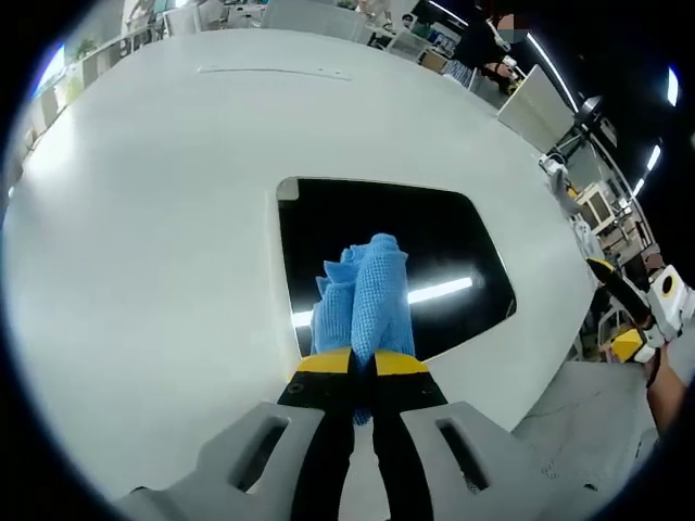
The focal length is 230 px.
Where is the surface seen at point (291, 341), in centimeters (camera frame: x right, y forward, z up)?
(-3.9, 12.9, -5.1)

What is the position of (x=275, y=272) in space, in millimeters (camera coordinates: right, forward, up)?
(-53, 144, -10)

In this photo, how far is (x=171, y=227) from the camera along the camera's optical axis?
126mm

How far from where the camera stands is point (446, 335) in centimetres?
16.4

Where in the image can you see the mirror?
(434,244)

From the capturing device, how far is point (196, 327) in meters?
0.11

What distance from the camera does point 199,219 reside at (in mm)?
137

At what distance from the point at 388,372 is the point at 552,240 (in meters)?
0.51

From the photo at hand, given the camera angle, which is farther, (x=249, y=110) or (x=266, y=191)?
(x=249, y=110)

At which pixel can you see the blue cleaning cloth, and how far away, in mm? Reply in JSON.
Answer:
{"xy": [364, 299], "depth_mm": 132}

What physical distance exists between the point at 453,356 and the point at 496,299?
0.09 metres

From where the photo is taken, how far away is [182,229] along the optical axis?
0.13 metres

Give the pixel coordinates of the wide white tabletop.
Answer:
(152, 228)

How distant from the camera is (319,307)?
0.449ft

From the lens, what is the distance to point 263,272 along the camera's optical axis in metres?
0.14

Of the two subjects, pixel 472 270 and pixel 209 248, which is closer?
pixel 209 248

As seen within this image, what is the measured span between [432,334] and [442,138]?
348 mm

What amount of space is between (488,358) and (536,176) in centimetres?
73.2

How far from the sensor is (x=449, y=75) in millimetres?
986

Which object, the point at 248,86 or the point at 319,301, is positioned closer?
the point at 319,301
